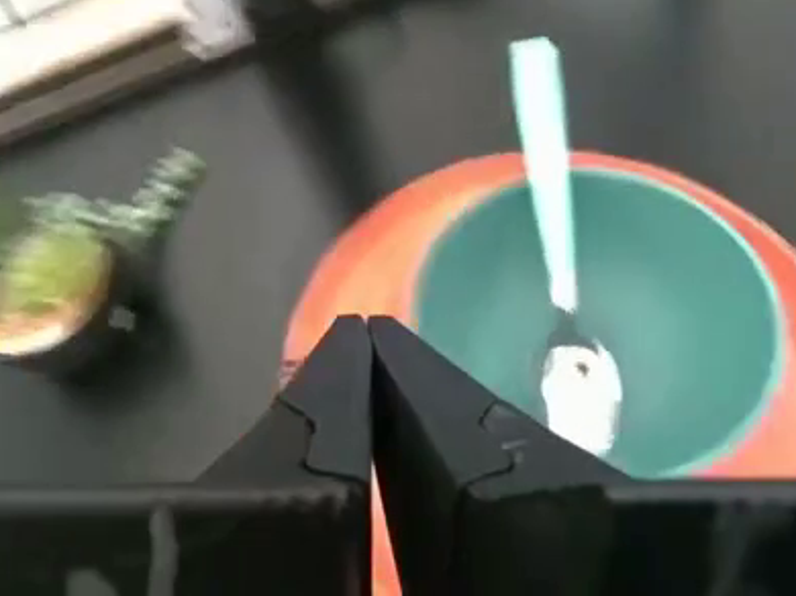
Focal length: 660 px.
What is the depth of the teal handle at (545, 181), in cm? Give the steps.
Actual size ≈ 13.4 cm
Edges: (533, 39), (557, 307)
Apparent size = √((557 − 533)² + (307 − 39)²) = 269 px
Distance from the camera = focal length × actual size ÷ apparent size = 660 × 13.4 ÷ 269 = 32.9 cm
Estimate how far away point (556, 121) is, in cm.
31.0
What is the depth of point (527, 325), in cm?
34.2
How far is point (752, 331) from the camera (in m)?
0.26
